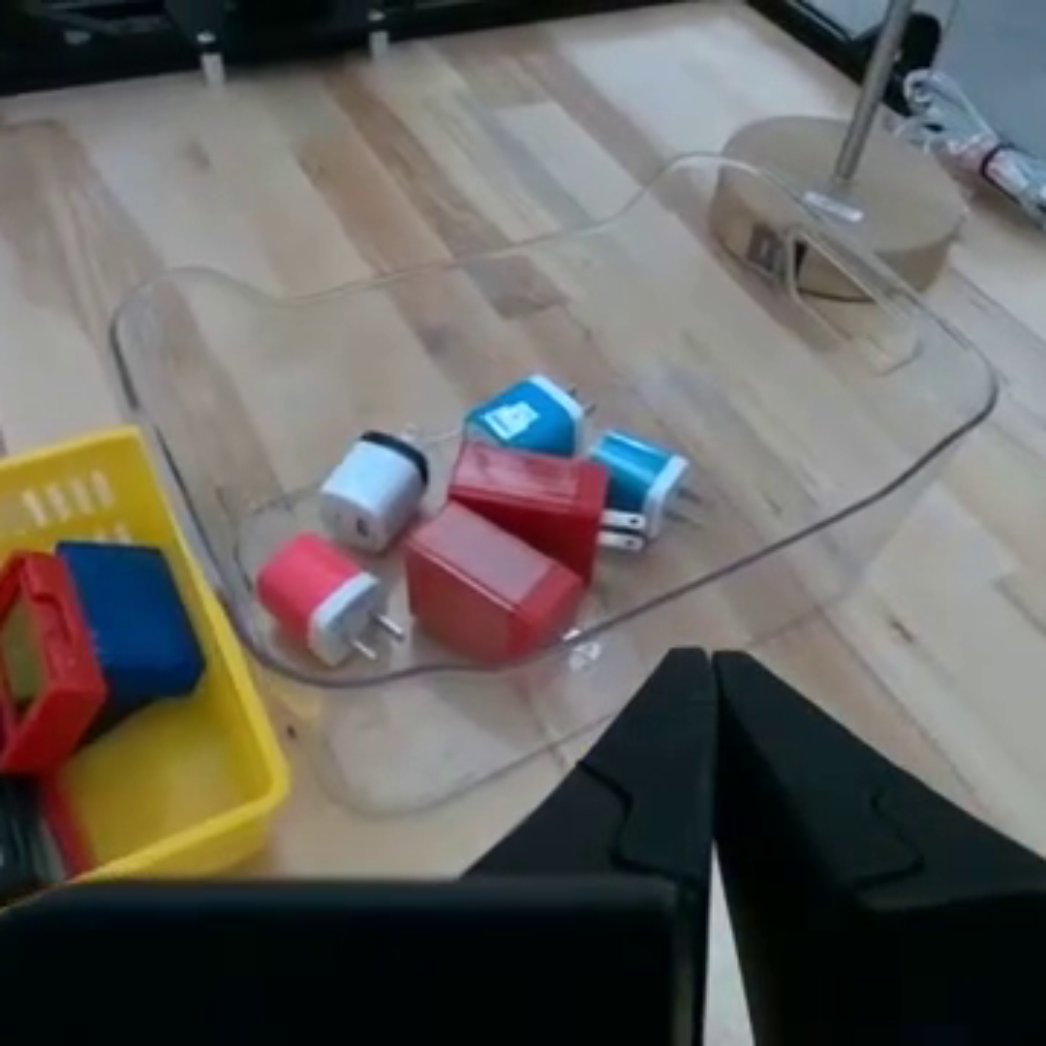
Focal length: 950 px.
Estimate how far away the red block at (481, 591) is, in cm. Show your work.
Real span: about 5.9 cm
Endpoints: (407, 547), (559, 638)
Apparent span = sqrt((559 - 407)^2 + (638 - 547)^2) = 177 px
Depth = focal length * real span / apparent span = 950 * 5.9 / 177 = 31.7 cm
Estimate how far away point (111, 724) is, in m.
0.306
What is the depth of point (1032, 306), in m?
0.535
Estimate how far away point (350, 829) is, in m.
0.303
